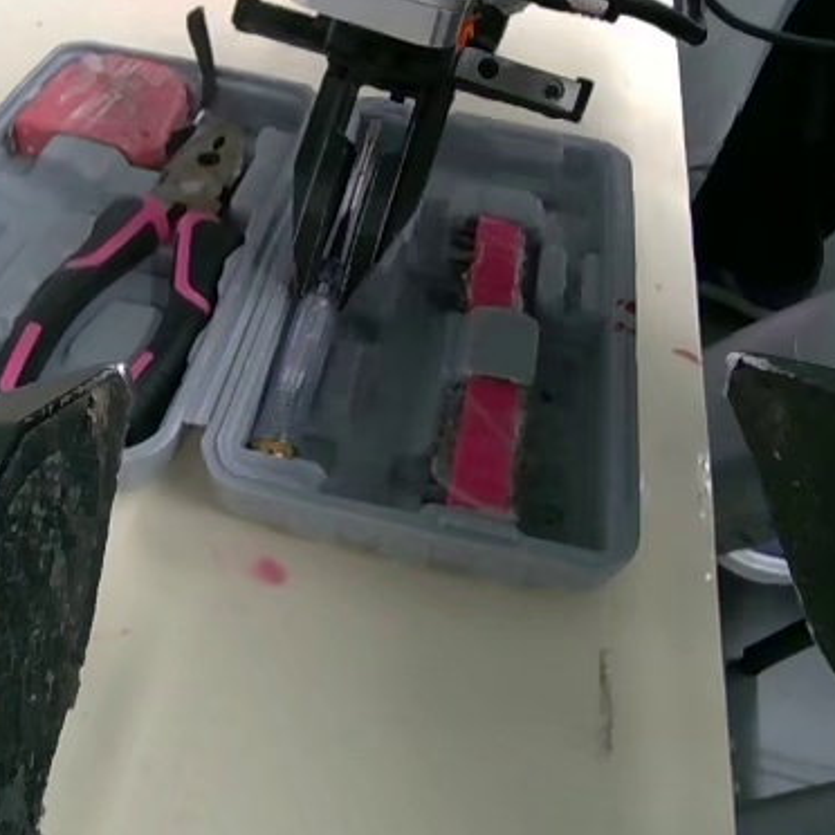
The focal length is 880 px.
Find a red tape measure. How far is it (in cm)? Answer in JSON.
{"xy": [99, 115], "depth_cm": 33.7}
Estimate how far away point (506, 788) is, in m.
0.199
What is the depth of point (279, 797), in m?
0.192
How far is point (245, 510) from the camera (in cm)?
23.3
